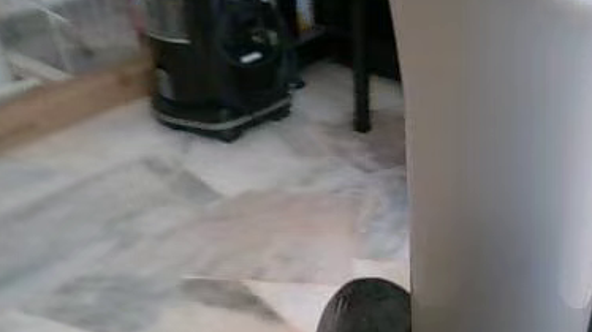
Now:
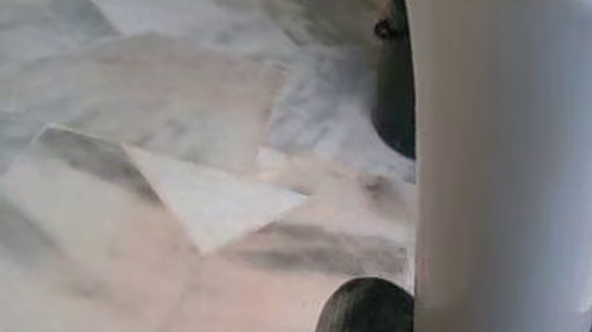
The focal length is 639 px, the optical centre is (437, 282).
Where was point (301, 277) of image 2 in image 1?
out of view
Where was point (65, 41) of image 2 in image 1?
[184, 212]
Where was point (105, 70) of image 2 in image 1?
[218, 226]
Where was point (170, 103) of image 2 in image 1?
[274, 240]
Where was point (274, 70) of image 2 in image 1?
[352, 197]
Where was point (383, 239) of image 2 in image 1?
hidden
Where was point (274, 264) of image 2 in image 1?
out of view
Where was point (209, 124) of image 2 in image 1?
[309, 250]
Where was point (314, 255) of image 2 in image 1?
out of view
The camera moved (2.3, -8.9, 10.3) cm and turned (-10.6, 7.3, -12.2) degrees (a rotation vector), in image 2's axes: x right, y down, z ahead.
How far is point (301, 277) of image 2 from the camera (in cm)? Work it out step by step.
Same point in image 1: out of view, so can't triangulate
Estimated depth ≈ 95.6 cm
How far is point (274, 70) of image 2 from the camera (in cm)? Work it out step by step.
Same point in image 1: (352, 197)
Lens distortion: small
With the camera's turn undone = (352, 197) rotated by (10.6, -7.3, 12.2) degrees = (296, 43)
Parallax in y = 43 - 70 = -27 px
Pixels from centre = 43 - 282 = -239 px
Depth = (focal length × move down - pixels from centre × move ahead) / parallax = (639 × (-8.9) - (-239) × 10.3) / (-27) = (-5687.1 - (-2461.7)) / (-27) = -3225.4 / (-27) = 119.5 cm
